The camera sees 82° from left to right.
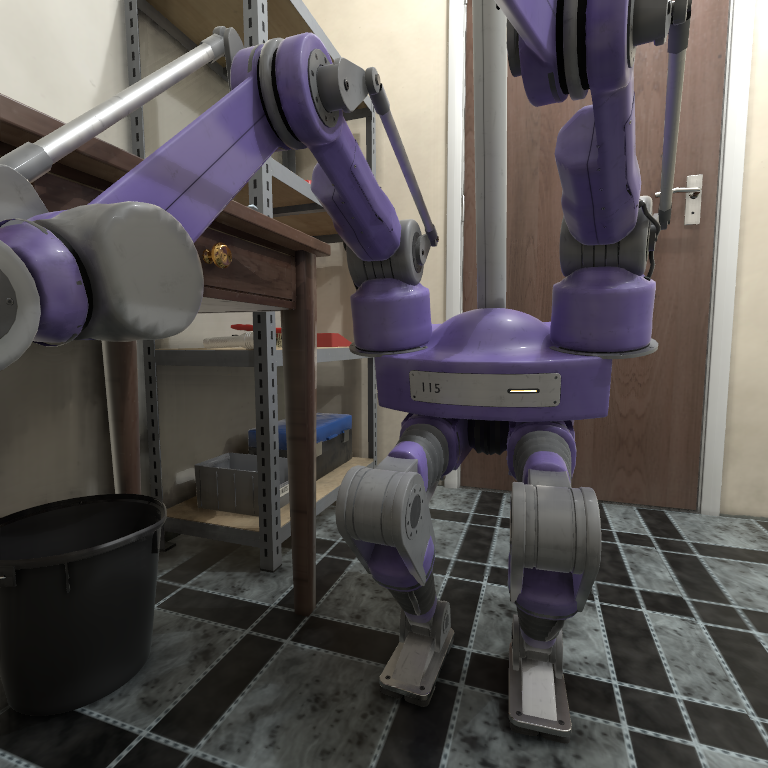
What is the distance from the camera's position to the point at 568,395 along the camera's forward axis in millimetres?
671

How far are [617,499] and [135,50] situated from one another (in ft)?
6.316

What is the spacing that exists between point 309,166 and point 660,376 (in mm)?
1528

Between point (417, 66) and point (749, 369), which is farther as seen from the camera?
point (417, 66)

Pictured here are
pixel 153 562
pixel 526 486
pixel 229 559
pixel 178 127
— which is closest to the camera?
pixel 526 486

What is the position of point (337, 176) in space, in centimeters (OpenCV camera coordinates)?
(-5.7, -25.4, 54.2)

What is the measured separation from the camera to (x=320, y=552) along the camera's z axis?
1.195 meters

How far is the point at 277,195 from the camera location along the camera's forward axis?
1.282 m

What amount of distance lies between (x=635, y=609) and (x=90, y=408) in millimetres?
1292

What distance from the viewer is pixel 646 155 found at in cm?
142.0

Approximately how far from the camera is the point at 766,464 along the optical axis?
1.384 m

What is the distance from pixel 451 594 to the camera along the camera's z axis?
3.263ft

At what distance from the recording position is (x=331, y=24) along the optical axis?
171.8 cm

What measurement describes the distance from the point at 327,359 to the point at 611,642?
0.963 metres

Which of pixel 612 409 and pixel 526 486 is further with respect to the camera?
pixel 612 409

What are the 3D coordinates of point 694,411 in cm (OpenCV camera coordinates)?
(101.0, 8.9, 144.0)

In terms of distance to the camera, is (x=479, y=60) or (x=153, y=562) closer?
(x=479, y=60)

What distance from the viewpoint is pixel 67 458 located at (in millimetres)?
987

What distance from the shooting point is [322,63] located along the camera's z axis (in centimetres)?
45.3

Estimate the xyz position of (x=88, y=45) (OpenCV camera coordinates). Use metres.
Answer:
(-0.671, -0.769, 1.006)

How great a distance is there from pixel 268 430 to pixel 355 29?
160.3 centimetres

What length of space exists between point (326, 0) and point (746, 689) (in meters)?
2.363

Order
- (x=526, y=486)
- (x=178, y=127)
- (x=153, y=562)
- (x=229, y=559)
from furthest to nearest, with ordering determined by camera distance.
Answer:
(x=178, y=127)
(x=229, y=559)
(x=153, y=562)
(x=526, y=486)
